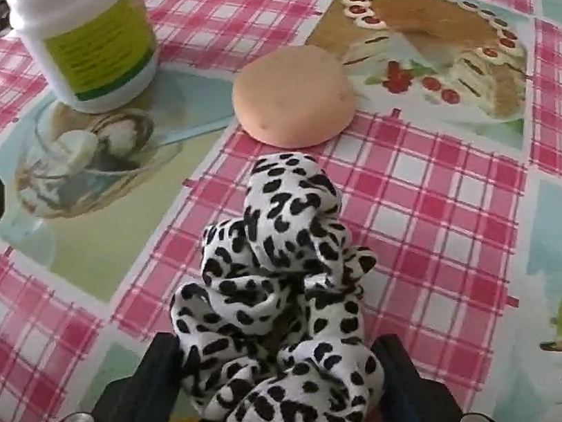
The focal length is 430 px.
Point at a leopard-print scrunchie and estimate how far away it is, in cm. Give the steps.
Pixel: (276, 337)
Edges: (177, 339), (363, 314)
Span in the image = sqrt((363 - 177)^2 + (339 - 314)^2) = 188 px
Actual span ≈ 4.8 cm
Distance = focal length * actual span / span in the image = 430 * 4.8 / 188 = 11.0 cm
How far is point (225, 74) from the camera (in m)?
0.188
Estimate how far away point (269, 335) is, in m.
0.108
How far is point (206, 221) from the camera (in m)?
0.149
